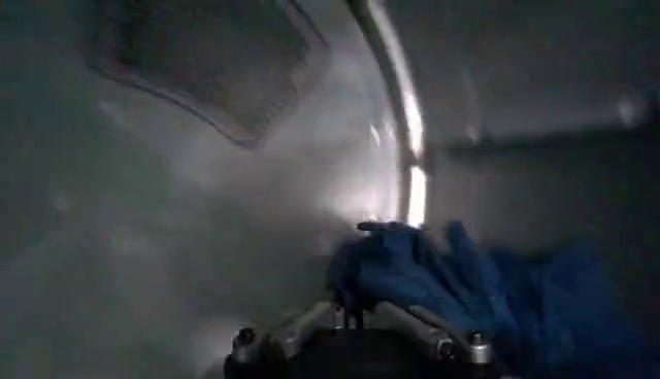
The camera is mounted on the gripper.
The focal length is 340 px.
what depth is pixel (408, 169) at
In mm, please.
235
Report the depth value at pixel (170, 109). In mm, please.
204
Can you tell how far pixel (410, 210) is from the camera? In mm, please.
233
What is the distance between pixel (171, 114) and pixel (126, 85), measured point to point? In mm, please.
29
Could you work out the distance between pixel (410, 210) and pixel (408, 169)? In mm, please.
28
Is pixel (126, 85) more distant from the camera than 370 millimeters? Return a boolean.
false
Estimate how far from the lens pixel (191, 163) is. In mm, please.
210
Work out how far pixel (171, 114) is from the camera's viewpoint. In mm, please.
204
